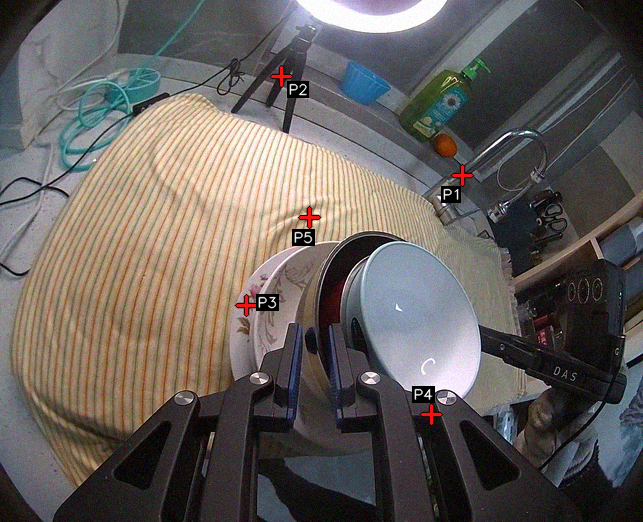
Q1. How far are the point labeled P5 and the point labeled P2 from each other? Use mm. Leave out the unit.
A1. 299

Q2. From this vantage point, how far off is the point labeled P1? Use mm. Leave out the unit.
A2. 412

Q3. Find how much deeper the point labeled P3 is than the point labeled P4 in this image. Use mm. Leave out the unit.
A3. 123

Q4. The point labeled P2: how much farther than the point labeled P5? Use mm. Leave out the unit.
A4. 59

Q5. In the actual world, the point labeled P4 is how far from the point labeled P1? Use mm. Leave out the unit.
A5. 491

